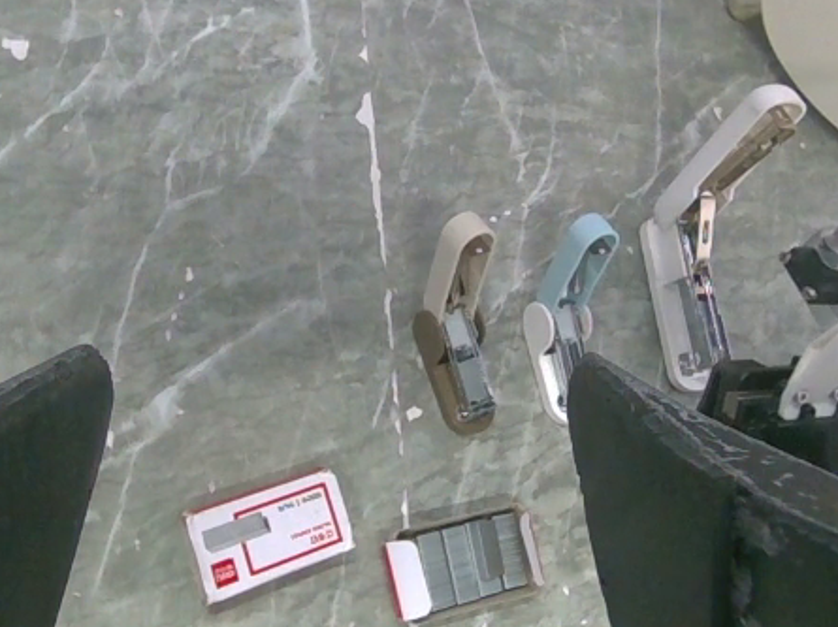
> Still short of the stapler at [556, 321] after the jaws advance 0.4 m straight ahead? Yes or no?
no
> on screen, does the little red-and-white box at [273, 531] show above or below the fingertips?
In the picture, the little red-and-white box at [273, 531] is below the fingertips.
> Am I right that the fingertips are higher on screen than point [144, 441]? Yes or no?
Yes.
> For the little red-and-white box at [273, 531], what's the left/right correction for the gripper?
0.035 m to the left or so.
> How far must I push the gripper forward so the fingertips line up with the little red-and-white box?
0.051 m forward.
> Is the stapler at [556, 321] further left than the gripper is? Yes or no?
no
